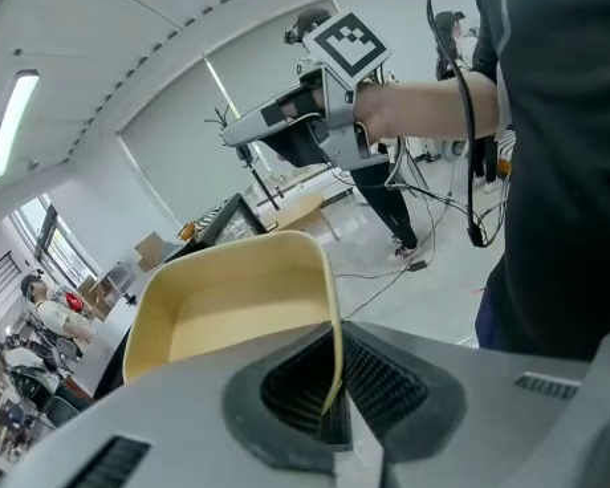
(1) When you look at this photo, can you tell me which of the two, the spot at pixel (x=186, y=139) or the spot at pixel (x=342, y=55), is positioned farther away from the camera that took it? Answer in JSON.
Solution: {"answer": "spot at pixel (x=186, y=139)"}
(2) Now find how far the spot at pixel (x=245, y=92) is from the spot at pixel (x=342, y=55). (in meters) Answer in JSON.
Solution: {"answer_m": 2.67}
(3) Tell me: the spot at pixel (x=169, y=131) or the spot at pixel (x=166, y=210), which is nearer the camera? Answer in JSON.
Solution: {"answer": "spot at pixel (x=169, y=131)"}
